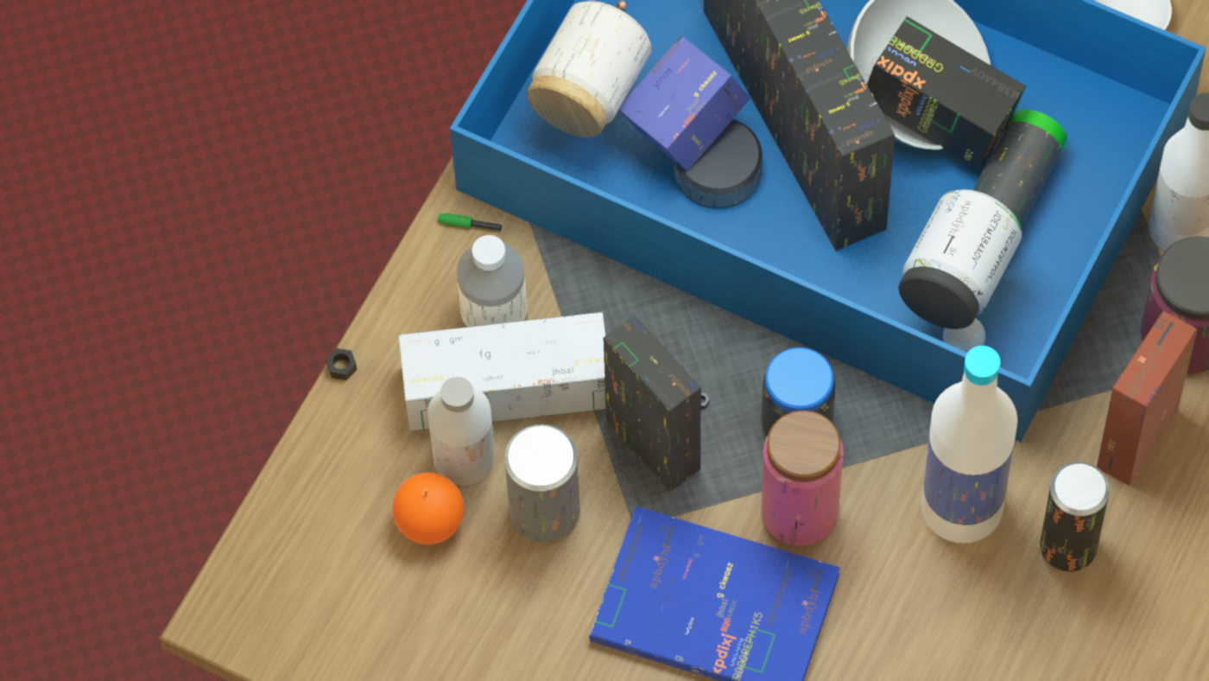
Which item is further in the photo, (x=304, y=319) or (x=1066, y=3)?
(x=304, y=319)

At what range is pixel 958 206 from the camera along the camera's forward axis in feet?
12.779

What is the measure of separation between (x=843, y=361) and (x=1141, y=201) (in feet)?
1.076

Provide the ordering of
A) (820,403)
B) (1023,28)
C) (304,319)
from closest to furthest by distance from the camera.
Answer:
(820,403) → (1023,28) → (304,319)

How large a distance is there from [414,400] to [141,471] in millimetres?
902

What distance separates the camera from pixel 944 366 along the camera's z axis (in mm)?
3874

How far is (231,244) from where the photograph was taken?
484.5 cm

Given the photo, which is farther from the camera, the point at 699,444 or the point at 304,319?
the point at 304,319

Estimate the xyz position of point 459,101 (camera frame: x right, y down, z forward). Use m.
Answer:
(-0.170, -0.280, 4.925)

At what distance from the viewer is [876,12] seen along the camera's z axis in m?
4.054

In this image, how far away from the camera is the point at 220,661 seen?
384.4 centimetres

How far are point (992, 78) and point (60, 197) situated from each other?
52.93 inches

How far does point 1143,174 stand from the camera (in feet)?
12.931

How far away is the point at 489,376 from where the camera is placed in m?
3.895

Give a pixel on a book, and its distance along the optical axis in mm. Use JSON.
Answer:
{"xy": [712, 601], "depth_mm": 3845}

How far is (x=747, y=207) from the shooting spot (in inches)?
159.19

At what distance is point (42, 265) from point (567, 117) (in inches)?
41.87

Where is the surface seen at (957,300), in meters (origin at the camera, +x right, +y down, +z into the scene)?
(0.325, -0.037, 3.863)
